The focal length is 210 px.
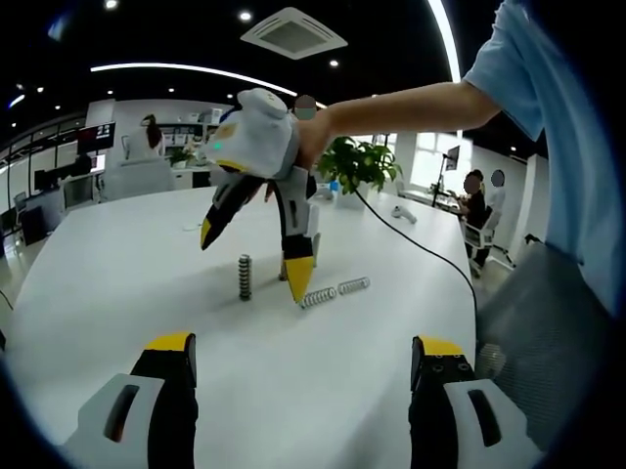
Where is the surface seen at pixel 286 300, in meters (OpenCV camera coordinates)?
(-0.028, 0.074, 0.255)

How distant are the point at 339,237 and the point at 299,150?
1.068ft

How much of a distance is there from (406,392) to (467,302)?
0.244 m

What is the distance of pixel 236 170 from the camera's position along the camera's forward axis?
0.575ft

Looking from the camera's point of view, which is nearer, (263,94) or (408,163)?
(263,94)

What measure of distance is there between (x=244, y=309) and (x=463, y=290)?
395 mm

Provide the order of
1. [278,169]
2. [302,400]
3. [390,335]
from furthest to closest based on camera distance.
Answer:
1. [390,335]
2. [278,169]
3. [302,400]

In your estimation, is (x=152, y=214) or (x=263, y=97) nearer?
(x=263, y=97)

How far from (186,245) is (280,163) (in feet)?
0.935

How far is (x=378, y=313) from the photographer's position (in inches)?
9.83

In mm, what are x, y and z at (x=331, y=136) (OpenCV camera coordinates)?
(28, -129, 227)

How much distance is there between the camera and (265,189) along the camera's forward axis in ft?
3.538

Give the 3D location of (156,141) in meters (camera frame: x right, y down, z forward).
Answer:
(-1.646, -1.103, 1.598)

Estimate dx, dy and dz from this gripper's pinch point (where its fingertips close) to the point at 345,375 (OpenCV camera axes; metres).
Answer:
(0.031, 0.064, 0.043)

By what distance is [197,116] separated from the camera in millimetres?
4343

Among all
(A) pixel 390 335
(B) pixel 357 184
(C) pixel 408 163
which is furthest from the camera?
(C) pixel 408 163

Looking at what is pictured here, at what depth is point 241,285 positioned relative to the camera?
0.234 metres

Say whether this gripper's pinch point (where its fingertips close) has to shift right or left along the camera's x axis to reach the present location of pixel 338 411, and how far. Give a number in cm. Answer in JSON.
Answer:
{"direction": "right", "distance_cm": 2.1}

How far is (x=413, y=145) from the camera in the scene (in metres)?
4.617

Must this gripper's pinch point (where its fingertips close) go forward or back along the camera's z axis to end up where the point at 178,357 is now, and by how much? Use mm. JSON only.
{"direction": "back", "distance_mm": 50}

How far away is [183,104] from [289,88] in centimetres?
291.7

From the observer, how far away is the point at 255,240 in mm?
417

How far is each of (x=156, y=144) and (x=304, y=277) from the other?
242.2 centimetres

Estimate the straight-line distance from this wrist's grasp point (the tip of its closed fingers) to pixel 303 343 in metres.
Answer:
0.089

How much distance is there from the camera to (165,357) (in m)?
0.062

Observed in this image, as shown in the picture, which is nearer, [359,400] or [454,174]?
[359,400]

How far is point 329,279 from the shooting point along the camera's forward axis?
1.033ft
